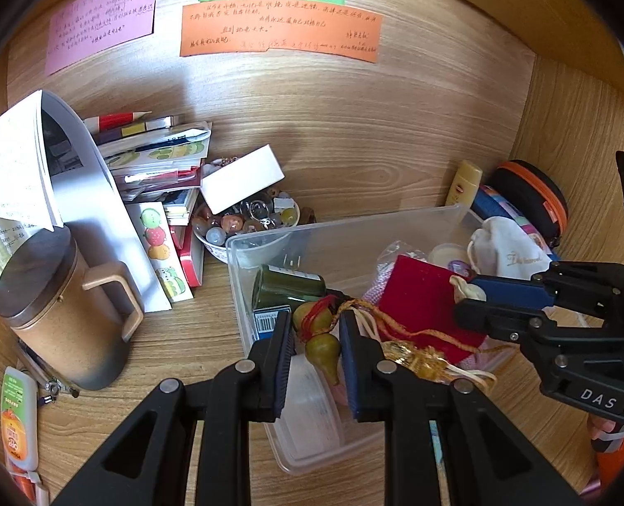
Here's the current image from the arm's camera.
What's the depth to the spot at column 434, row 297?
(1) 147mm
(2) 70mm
1

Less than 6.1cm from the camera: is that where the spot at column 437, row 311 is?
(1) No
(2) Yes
1

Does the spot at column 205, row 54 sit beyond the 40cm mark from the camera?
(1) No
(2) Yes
1

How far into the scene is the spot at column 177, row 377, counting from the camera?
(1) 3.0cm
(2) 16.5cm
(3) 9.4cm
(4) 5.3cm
2

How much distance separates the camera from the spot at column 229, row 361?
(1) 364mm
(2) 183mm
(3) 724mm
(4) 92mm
2

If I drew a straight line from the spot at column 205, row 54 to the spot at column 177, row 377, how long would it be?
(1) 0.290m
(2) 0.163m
1

